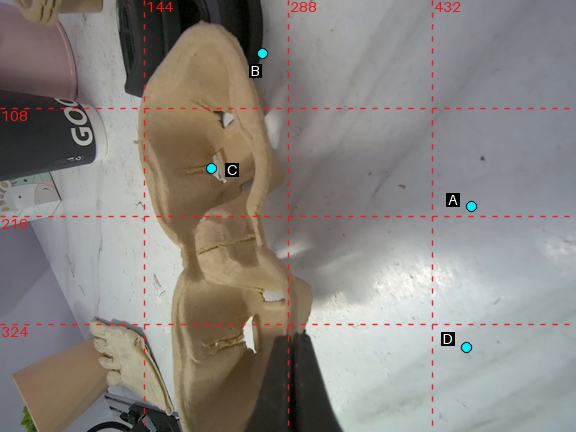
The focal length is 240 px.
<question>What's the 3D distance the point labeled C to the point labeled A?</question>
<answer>About 15.6cm apart.</answer>
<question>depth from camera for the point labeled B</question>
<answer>14.6cm, roughly.</answer>
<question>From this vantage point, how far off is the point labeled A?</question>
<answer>Looks like 11.0cm.</answer>
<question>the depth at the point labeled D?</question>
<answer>12.8cm, roughly.</answer>
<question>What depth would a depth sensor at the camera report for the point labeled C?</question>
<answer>Close to 17.5cm.</answer>
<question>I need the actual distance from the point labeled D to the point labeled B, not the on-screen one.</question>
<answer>About 19.2cm, straight-line.</answer>
